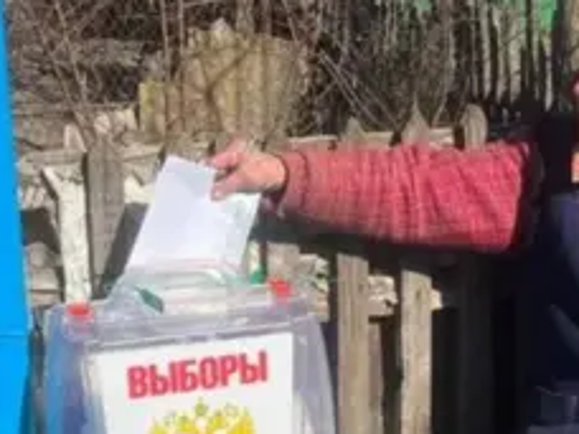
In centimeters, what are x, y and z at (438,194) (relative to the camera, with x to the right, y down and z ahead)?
(26, -4, 313)

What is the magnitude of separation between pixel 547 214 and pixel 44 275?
89cm

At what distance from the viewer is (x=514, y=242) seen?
319cm

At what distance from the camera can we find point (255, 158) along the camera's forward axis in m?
3.04

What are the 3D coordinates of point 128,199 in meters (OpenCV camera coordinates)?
(-0.29, -0.03, 3.14)

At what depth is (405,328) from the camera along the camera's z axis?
3.34m

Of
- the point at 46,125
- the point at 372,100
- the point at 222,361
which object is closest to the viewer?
the point at 222,361

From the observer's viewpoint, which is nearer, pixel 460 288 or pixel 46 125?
pixel 460 288

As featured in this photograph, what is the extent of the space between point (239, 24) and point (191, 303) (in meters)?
4.44

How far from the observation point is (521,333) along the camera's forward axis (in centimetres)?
325

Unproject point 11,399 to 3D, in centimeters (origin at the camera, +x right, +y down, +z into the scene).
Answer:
(-47, 31, 297)

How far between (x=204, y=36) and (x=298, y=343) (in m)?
4.33

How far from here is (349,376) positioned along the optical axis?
130 inches

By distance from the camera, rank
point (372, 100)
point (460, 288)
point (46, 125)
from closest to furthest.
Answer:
point (460, 288)
point (372, 100)
point (46, 125)

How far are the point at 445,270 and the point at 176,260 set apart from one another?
63cm

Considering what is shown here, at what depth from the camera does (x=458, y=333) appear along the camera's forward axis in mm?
3403

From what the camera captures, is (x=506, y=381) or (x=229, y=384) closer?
(x=229, y=384)

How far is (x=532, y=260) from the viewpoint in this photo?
315 cm

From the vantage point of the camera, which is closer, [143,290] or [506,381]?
[143,290]

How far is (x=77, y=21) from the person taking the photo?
7.74 m

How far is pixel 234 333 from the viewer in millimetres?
2841

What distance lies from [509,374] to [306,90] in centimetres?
378

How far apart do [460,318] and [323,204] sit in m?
0.46
